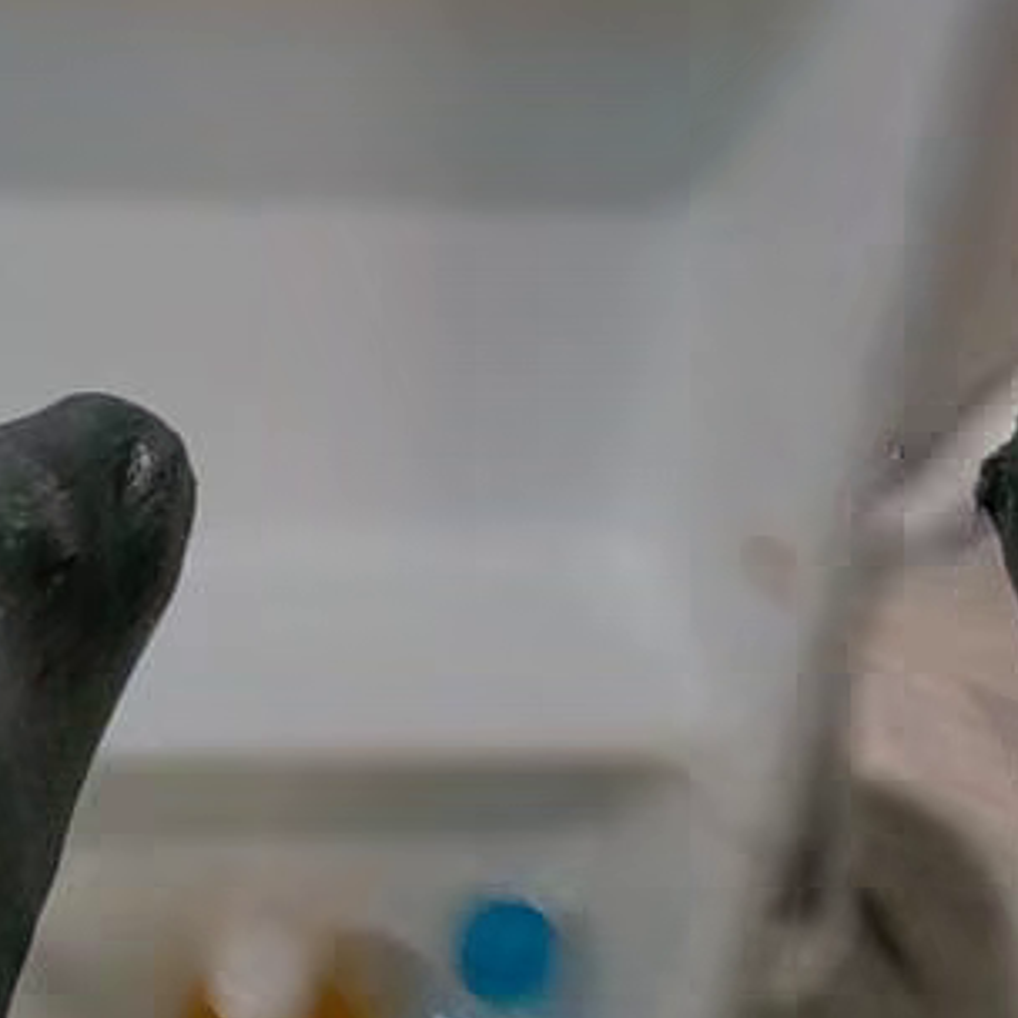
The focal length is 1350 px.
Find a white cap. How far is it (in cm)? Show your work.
Location: (262, 959)
Edge pixels: (209, 970), (318, 988)
Apparent span = sqrt((318 - 209)^2 + (988 - 970)^2) = 110 px
True span: about 3.3 cm
Depth = focal length * true span / apparent span = 1350 * 3.3 / 110 = 40.5 cm
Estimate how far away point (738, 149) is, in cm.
28.2
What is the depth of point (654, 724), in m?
0.300
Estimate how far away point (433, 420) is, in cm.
32.3
